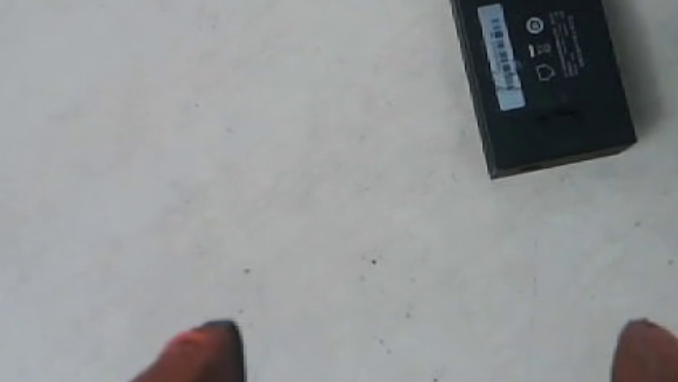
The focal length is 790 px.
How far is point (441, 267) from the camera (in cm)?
29.7
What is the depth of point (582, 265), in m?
0.298
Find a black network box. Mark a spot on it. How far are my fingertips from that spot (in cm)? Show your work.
Where the fingertips would meet: at (436, 376), depth ≈ 12.0 cm
Black network box: at (548, 97), depth ≈ 28.6 cm
Forward = object depth - fingertip depth = 28.6 - 12.0 = 16.6 cm
Right of the fingertips ≈ 4.3 cm
Down from the fingertips ≈ -5.7 cm
Straight-line distance = √(forward² + right² + down²) = √(16.6² + 4.3² + (-5.7)²) = 18.1 cm
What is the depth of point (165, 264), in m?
0.296
